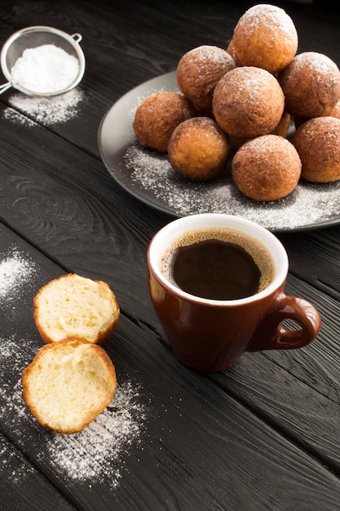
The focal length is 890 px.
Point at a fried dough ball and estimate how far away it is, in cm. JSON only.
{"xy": [248, 102], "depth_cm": 60.7}
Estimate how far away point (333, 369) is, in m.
0.527
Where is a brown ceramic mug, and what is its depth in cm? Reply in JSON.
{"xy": [226, 317], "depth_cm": 47.0}
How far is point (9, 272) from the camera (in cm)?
59.0
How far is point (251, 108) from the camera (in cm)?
60.9
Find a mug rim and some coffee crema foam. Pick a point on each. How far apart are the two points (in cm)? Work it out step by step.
Mug rim: at (218, 223), depth ≈ 51.3 cm
Coffee crema foam: at (222, 236), depth ≈ 51.3 cm
Offset across the image ≈ 0.8 cm
Depth offset = 51.3 − 51.3 = 0.0 cm
Total distance = √(offset across the image² + depth offset²) = √(0.8² + 0.0²) = 0.8 cm
